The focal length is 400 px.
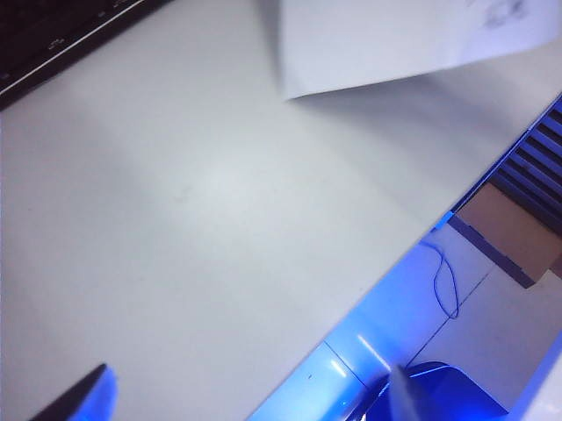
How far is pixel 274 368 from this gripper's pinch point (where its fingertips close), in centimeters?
16.5

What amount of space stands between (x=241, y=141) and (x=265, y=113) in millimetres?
36

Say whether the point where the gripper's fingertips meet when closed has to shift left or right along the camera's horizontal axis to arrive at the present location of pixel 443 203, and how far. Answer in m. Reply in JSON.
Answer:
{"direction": "right", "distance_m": 0.130}

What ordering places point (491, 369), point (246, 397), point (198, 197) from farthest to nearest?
point (491, 369) > point (198, 197) > point (246, 397)

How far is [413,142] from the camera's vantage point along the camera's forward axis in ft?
1.109

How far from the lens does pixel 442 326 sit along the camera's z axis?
1102 mm

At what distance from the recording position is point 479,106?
0.361m

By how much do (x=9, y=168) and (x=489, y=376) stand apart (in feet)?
3.776

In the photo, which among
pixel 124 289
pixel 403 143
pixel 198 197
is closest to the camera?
pixel 124 289

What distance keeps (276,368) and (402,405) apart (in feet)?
0.573

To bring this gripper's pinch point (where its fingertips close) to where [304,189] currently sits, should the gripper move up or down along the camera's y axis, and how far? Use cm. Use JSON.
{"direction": "up", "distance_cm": 5.6}

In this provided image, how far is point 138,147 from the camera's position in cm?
31.9

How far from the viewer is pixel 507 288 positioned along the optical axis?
1.163m

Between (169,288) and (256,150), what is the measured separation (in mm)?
128

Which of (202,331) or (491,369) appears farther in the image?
(491,369)

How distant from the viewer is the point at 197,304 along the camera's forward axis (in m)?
0.264

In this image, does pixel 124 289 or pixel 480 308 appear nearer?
pixel 124 289

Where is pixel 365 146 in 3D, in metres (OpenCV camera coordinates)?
(0.065, -0.054, 0.333)

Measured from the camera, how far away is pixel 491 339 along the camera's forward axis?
3.594ft

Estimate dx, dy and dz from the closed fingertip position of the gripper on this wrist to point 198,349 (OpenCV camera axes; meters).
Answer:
(-0.047, 0.049, 0.156)

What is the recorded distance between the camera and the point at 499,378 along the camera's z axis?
1051 millimetres

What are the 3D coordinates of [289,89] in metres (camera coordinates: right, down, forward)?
(0.001, -0.109, 0.357)

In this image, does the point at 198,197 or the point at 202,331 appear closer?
the point at 202,331

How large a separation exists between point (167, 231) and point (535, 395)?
0.262m

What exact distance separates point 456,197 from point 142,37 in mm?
316

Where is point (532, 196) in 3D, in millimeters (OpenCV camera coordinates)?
(706, -45, 1159)

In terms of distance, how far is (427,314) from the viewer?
43.84 inches
